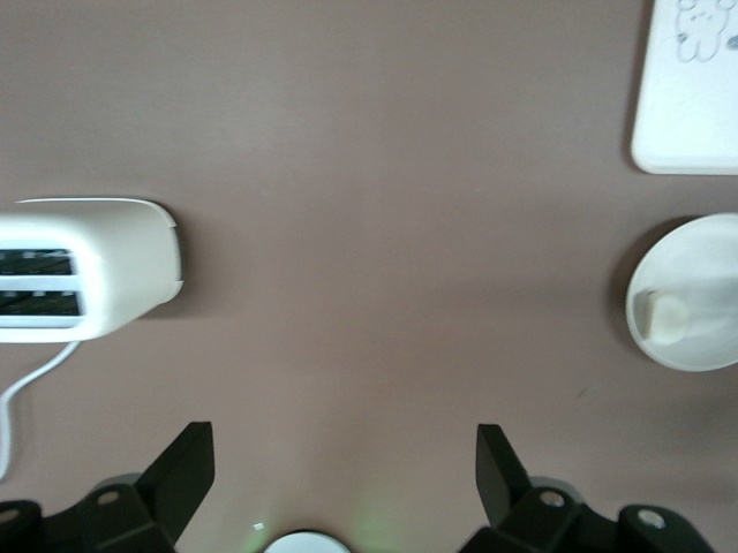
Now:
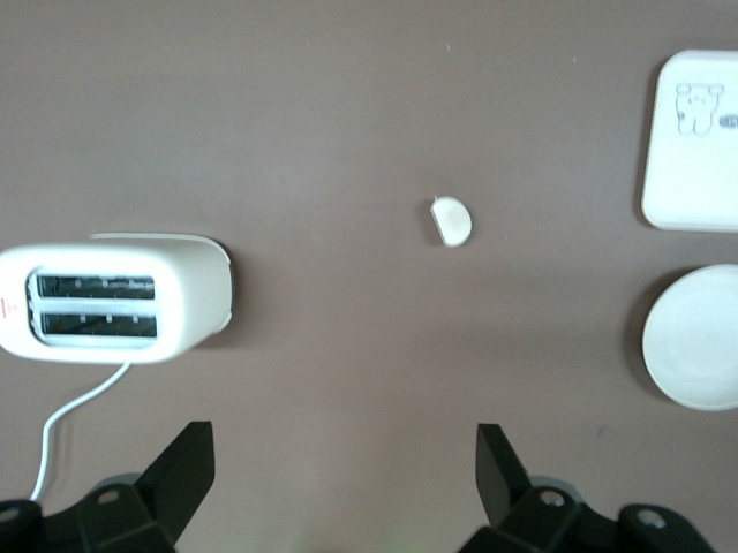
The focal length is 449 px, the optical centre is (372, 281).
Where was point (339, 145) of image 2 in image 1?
[285, 88]
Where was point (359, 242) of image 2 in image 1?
[314, 199]
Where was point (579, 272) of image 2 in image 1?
[559, 225]
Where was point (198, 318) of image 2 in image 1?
[129, 292]
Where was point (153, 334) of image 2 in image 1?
[77, 312]
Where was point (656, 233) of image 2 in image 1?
[647, 178]
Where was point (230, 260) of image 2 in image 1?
[174, 223]
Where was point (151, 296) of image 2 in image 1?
[71, 271]
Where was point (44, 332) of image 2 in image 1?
out of view
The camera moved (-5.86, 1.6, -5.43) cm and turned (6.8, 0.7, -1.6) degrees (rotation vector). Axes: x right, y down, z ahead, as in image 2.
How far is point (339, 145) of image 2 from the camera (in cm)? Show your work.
Match in image 1: (285, 88)
Lens distortion: small
With the camera's turn undone = (285, 88) rotated by (-6.8, -0.7, 1.6) degrees = (288, 146)
Shift in x = 288 - 339 = -51 px
Pixels from centre = 288 - 372 = -84 px
Depth = (focal length * move right - pixels from centre * move ahead) / shift = (449 * (-5.86) - (-84) * (-5.43)) / (-51) = (-2631.14 - 456.12) / (-51) = -3087.26 / (-51) = 60.5 cm
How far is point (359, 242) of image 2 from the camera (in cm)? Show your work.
Match in image 1: (314, 199)
Lens distortion: small
With the camera's turn undone = (314, 199) rotated by (-6.8, -0.7, 1.6) degrees = (311, 251)
Shift in x = 311 - 359 = -48 px
Pixels from centre = 311 - 372 = -61 px
Depth = (focal length * move right - pixels from centre * move ahead) / shift = (449 * (-5.86) - (-61) * (-5.43)) / (-48) = (-2631.14 - 331.23) / (-48) = -2962.37 / (-48) = 61.7 cm
